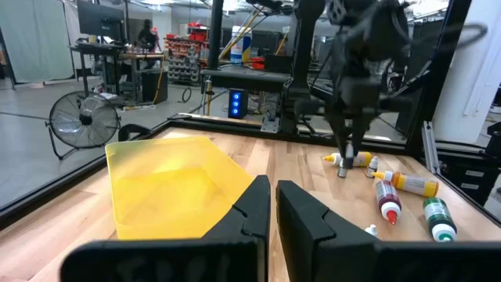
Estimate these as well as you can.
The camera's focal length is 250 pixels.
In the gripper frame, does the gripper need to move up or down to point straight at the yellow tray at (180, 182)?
In the gripper's own frame, pointing straight at the yellow tray at (180, 182) requires the gripper to move down.

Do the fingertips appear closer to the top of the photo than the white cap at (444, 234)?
Yes.

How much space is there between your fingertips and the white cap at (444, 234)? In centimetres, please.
Estimated at 41.2 centimetres.

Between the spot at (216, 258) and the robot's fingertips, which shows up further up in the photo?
The robot's fingertips are further up in the photo.

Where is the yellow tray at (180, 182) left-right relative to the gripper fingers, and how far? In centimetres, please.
For the yellow tray at (180, 182): 15.5 centimetres to the left.

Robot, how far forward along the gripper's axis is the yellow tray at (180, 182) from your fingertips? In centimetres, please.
About 34.8 centimetres.

